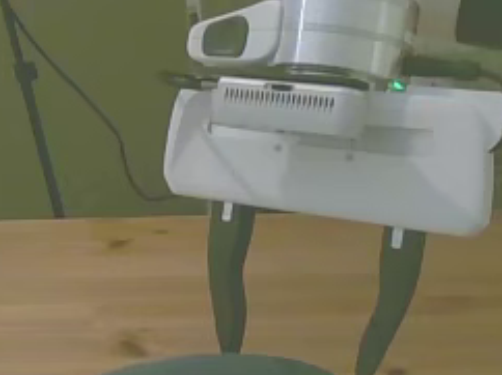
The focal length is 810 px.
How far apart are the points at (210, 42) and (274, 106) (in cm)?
5.3
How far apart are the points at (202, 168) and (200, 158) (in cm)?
0.7
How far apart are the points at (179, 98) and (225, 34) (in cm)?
5.0
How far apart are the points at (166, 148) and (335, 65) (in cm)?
12.3
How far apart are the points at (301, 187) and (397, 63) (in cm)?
8.7
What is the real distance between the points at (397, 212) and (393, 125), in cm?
4.8
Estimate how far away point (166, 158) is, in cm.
50.4
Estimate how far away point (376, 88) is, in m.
0.45
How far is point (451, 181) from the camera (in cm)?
43.5
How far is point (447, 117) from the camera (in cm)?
43.5
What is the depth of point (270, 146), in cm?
47.7
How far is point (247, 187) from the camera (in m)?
0.48
